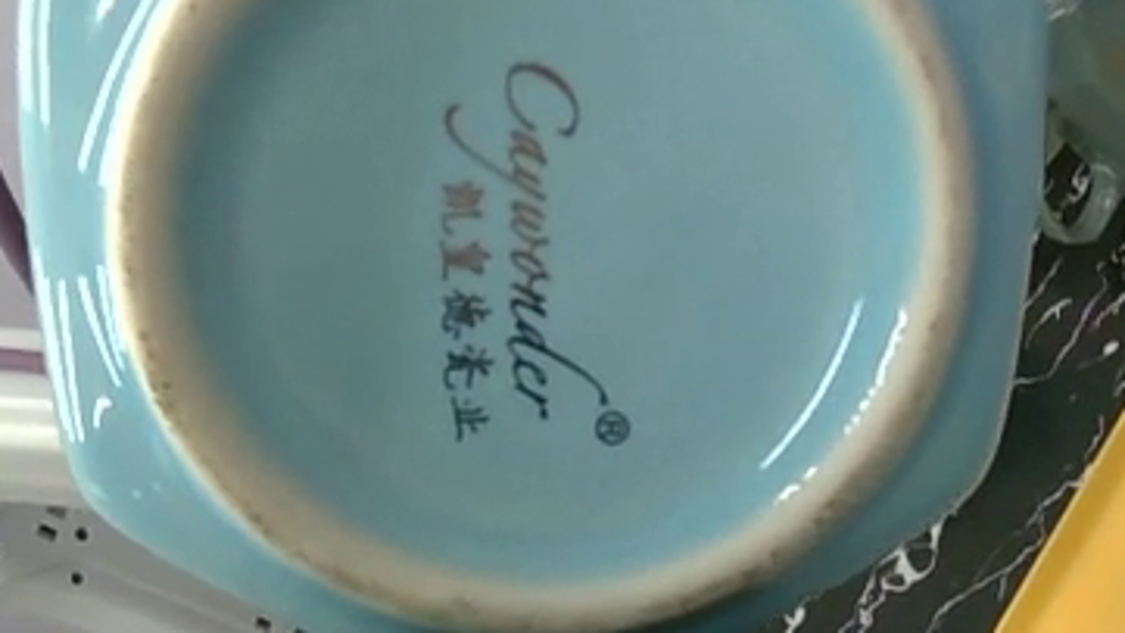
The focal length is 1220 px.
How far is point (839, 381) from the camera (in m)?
0.08
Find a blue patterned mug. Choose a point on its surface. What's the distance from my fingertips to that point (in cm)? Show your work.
Where the fingertips would meet: at (518, 512), depth ≈ 14.9 cm
Blue patterned mug: at (537, 73), depth ≈ 7.3 cm
Forward = object depth - fingertip depth = 7.3 - 14.9 = -7.6 cm
Right of the fingertips ≈ 0.2 cm
Down from the fingertips ≈ -3.6 cm
Distance = √(forward² + right² + down²) = √((-7.6)² + 0.2² + (-3.6)²) = 8.4 cm
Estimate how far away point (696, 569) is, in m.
0.08
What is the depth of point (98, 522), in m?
0.50
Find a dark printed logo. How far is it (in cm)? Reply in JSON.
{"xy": [509, 275], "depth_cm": 7.5}
